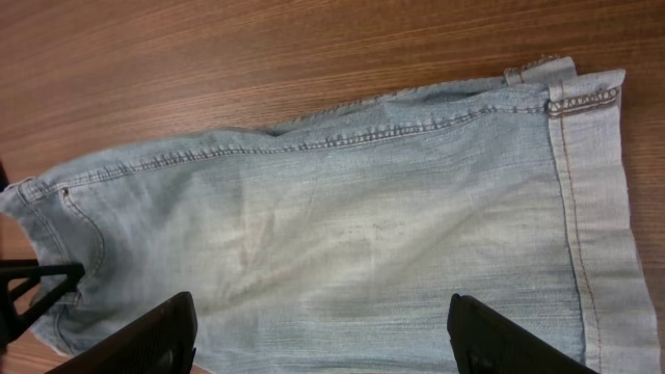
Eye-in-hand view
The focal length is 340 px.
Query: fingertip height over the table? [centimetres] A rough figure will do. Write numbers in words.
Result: seventeen centimetres
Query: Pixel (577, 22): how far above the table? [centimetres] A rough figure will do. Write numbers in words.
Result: zero centimetres
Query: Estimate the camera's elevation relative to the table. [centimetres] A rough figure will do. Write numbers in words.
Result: twenty-six centimetres
